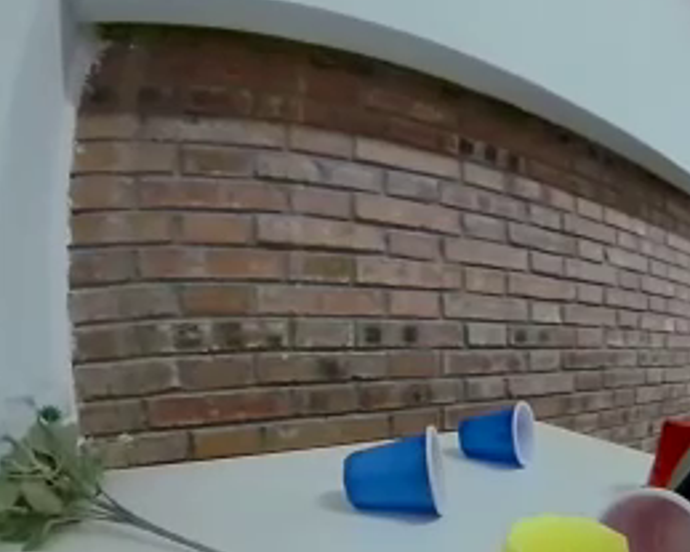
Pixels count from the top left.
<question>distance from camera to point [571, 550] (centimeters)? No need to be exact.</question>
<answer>10</answer>
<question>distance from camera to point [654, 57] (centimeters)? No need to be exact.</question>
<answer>98</answer>
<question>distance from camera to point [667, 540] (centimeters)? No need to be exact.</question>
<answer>14</answer>
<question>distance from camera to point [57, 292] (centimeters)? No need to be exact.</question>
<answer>58</answer>
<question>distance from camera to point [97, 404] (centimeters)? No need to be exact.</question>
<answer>58</answer>
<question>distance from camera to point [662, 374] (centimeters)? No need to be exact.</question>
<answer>106</answer>
